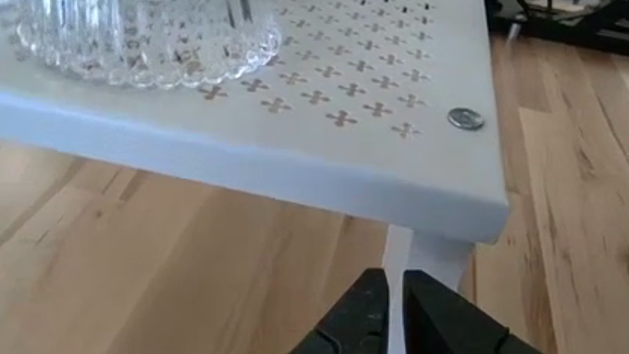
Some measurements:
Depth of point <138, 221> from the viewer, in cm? 30.2 centimeters
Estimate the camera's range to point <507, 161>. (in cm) 39.2 centimeters
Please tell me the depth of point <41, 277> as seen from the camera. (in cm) 26.3 centimeters
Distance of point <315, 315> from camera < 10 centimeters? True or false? False
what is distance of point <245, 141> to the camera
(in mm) 110 millimeters
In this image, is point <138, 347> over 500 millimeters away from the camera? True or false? False
